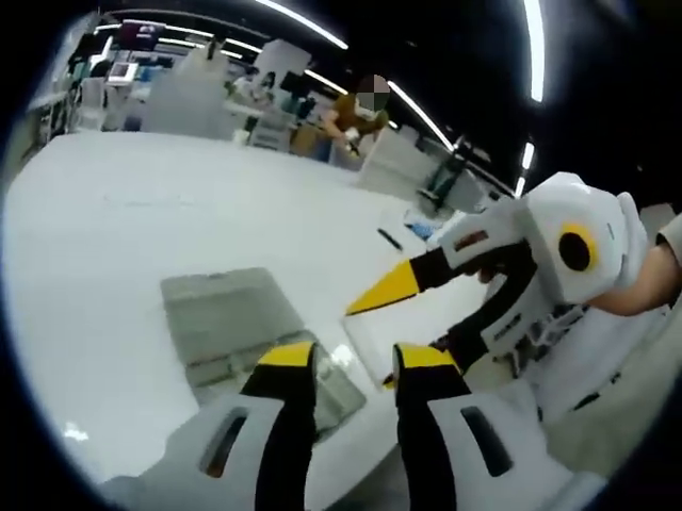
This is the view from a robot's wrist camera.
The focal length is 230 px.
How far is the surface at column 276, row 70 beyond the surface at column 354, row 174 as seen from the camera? Roughly 1.45m
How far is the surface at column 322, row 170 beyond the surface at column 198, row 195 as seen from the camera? Roughly 0.76m
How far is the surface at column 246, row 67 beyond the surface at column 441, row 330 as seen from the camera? Roughly 2.23m
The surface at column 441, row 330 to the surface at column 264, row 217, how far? Roughly 0.50m
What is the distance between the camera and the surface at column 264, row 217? Roughly 0.52m
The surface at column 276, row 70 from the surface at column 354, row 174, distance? Roughly 3.38m
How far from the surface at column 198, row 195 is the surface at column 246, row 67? Roughly 4.10m
